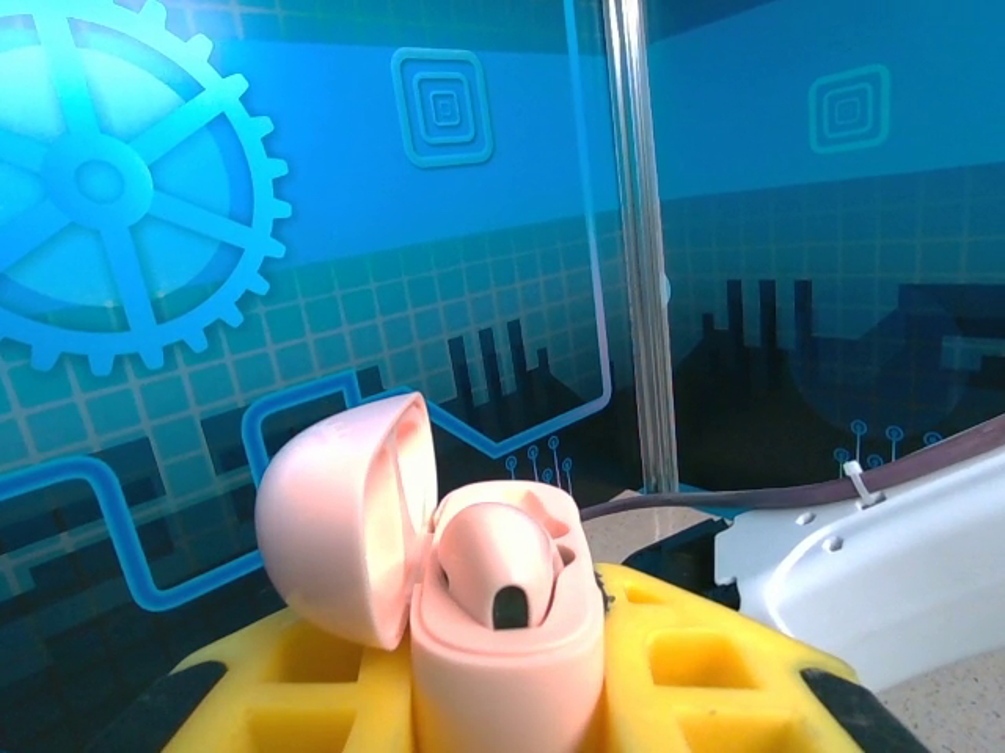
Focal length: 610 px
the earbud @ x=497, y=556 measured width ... 1.3cm
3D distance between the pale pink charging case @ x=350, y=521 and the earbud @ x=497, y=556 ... 1.5cm
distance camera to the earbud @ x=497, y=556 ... 6.0cm
